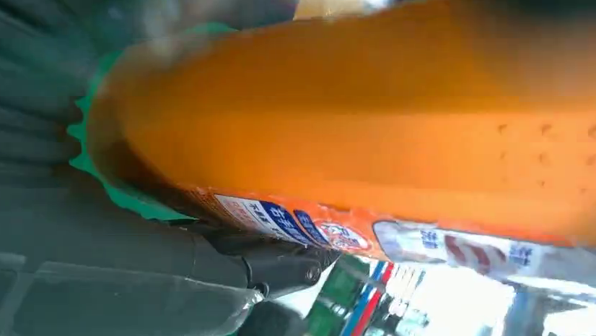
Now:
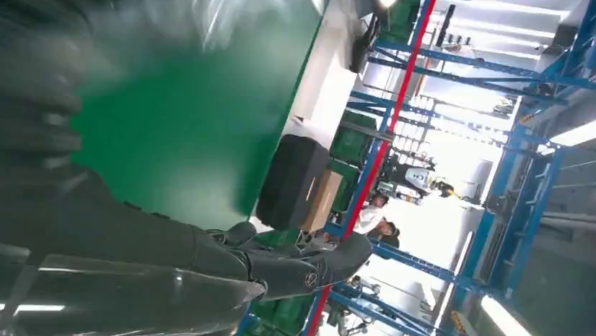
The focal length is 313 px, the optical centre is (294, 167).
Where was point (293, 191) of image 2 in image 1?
out of view
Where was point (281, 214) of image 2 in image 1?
out of view
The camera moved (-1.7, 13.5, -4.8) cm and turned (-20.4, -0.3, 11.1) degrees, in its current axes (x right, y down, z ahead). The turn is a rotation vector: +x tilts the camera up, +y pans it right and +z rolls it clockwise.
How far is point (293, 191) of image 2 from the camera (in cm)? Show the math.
Same point in image 1: out of view, so can't triangulate
Estimated depth ≈ 84.9 cm
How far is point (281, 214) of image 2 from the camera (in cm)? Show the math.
Same point in image 1: out of view, so can't triangulate
Estimated depth ≈ 84.5 cm
